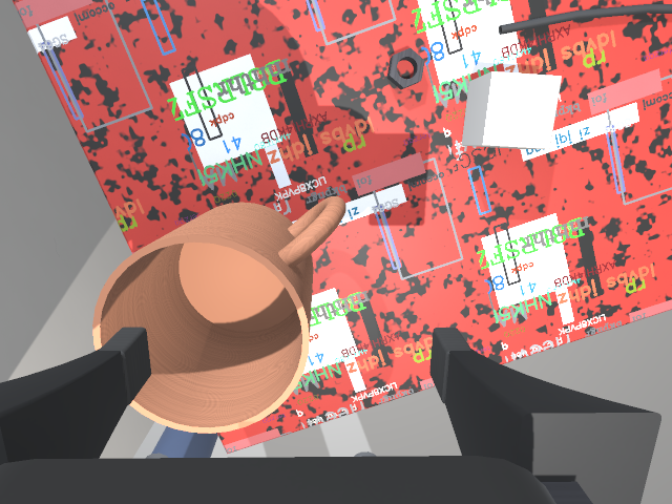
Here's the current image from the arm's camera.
### Does the camera see the block at x=511, y=110 at a greater distance than the mug at x=221, y=313?
no

### Does the camera see the spot at x=534, y=370 at a greater distance than the nut at x=415, y=63?
yes

### Does the camera see the spot at x=89, y=247 at a greater distance than the spot at x=224, y=92?
yes

### Does the camera see the spot at x=71, y=340 at a greater distance than the spot at x=413, y=335?
yes

### Does the camera see the spot at x=600, y=321 at a greater distance than the spot at x=84, y=80?
yes

### The nut at x=415, y=63 and the block at x=511, y=110: distance?
6.4 cm

